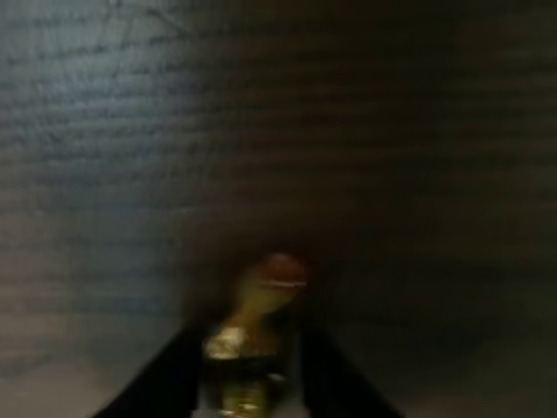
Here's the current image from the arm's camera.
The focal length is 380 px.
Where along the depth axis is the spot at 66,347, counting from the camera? Estimated at 3.5 inches.
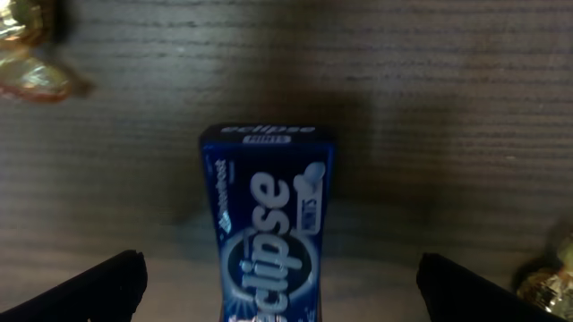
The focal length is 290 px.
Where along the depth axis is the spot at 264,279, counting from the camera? Estimated at 3.5 inches.
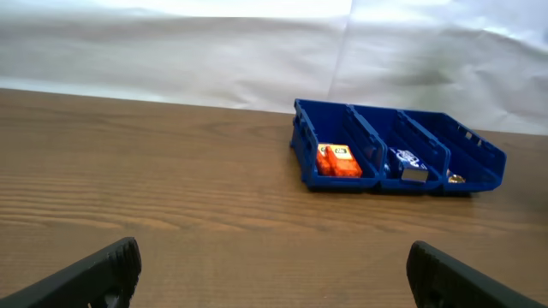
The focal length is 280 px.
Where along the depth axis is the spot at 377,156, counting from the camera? Estimated at 14.9 inches.
